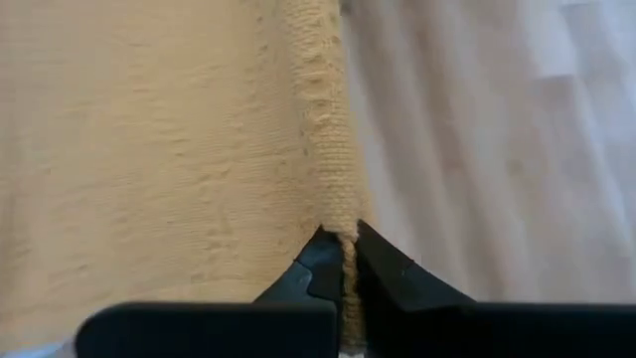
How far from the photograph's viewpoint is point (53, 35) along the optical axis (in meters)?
0.167

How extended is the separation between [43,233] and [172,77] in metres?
0.099

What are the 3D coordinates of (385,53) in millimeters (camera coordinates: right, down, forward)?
(44, -80, 204)

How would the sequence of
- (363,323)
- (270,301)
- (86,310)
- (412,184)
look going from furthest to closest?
(412,184), (86,310), (363,323), (270,301)

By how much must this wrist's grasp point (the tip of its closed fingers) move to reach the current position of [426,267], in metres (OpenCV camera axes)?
(0.057, 0.035, 0.087)

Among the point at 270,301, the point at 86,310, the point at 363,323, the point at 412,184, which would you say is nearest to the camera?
the point at 270,301

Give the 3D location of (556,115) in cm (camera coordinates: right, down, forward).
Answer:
(16.9, -4.4, 22.4)

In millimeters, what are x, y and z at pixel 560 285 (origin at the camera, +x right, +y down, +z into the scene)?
(163, 71, 212)

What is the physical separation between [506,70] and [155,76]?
0.222 meters

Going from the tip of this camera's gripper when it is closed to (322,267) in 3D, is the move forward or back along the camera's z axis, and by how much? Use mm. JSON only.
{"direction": "back", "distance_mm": 39}

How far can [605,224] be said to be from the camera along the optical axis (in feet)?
0.733

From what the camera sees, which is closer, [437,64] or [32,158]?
[32,158]

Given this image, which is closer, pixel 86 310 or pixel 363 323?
pixel 363 323

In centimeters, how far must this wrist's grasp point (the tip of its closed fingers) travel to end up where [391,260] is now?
3.5

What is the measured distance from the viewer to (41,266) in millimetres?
151

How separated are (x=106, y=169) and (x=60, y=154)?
2.4 cm

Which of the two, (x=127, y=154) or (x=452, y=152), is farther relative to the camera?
(x=452, y=152)

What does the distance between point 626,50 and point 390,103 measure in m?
0.199

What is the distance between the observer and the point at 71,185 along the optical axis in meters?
0.159

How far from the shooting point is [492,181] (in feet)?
0.687

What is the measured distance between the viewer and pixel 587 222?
0.221 metres

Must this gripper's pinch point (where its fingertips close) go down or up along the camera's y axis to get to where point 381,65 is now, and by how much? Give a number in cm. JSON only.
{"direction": "up", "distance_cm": 9.0}

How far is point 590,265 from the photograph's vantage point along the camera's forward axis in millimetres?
218

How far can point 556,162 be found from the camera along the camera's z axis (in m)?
0.220

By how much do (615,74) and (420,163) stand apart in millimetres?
176

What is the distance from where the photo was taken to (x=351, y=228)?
97mm

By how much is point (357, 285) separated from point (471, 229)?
0.147 meters
